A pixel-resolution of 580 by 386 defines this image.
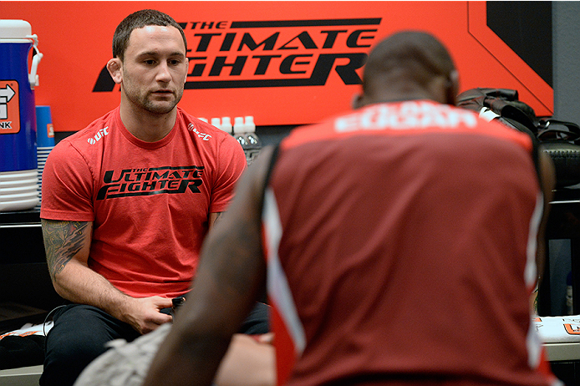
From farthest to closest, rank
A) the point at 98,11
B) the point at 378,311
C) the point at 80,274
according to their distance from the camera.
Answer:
the point at 98,11
the point at 80,274
the point at 378,311

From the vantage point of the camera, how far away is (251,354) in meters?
2.01

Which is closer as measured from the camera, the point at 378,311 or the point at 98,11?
the point at 378,311

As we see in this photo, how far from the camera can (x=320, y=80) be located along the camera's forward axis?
217 inches

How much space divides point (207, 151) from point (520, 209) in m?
2.36

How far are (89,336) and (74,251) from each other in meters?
0.47

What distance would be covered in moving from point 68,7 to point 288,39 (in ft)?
3.38

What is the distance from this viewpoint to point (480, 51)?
5.55 m

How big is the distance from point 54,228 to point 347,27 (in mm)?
2363

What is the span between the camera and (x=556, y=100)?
5.66m

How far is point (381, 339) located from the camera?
57.2 inches

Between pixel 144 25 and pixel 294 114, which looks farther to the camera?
pixel 294 114

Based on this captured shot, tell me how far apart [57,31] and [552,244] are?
265 cm

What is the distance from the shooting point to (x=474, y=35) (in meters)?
5.52

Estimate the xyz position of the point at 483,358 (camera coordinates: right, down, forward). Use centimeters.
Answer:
(25, 21, 146)

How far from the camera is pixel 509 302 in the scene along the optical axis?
1521 millimetres

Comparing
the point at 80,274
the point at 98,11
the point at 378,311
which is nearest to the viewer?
the point at 378,311

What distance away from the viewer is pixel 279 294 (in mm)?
1611

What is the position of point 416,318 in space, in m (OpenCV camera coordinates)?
(0.16, 0.16, 1.45)

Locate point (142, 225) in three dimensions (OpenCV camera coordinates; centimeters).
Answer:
(-46, 10, 360)

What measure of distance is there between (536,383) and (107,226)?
2252 mm

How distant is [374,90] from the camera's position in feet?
5.68

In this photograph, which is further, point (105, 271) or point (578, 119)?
point (578, 119)
